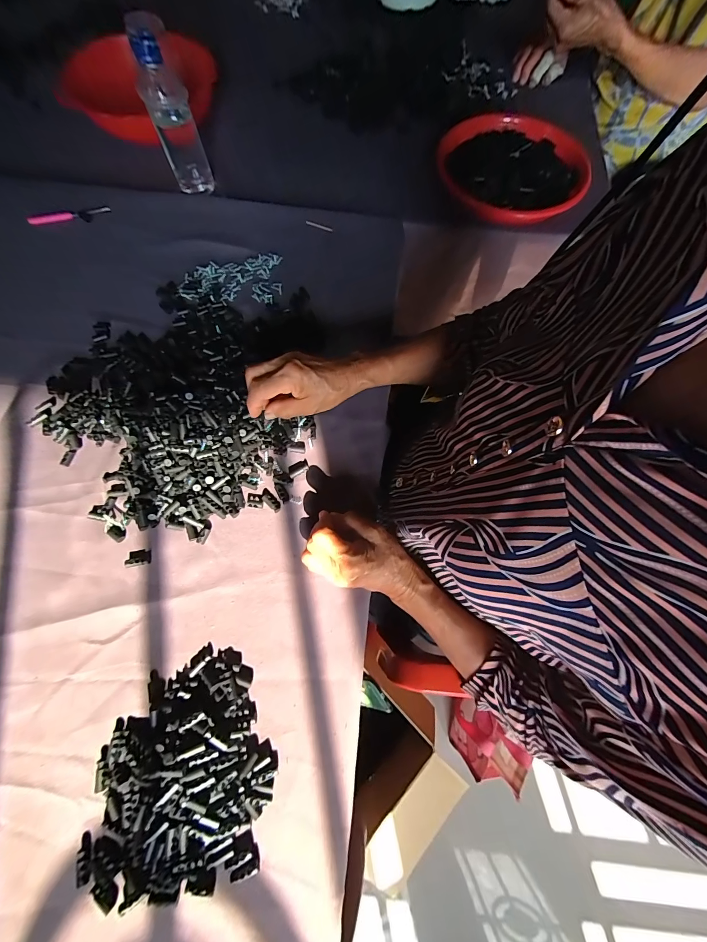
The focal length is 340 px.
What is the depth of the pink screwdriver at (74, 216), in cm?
52.3
